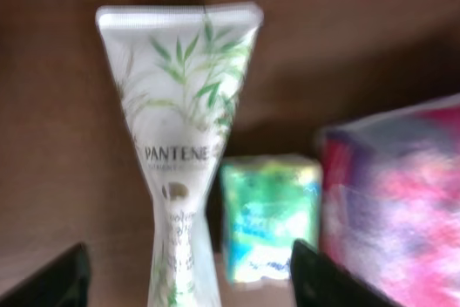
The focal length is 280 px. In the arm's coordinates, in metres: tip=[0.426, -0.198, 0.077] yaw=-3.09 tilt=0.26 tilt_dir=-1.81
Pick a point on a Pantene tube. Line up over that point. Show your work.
Pantene tube: pixel (179, 47)
Going straight down, the gripper lands at: (184, 210)
Gap right in the image ≈ -0.003 m
Gap up in the image ≈ 0.074 m
Image right, in the arm's axes = (cos(yaw), sin(yaw)) = (cos(-3.09), sin(-3.09)) = (-0.999, -0.052)
Image up, in the arm's axes = (-sin(yaw), cos(yaw)) = (0.052, -0.999)
Move = gap right × image right + gap up × image up = -0.003 × (-0.999, -0.052) + 0.074 × (0.052, -0.999) = (0.007, -0.074) m
New position = tip + move = (0.426, -0.198) + (0.007, -0.074) = (0.433, -0.272) m
Distance to move = √(0.007² + (-0.074)²) = 0.074 m
Lined up to begin with (within 0.02 m)? 0.074 ≥ 0.02, so no
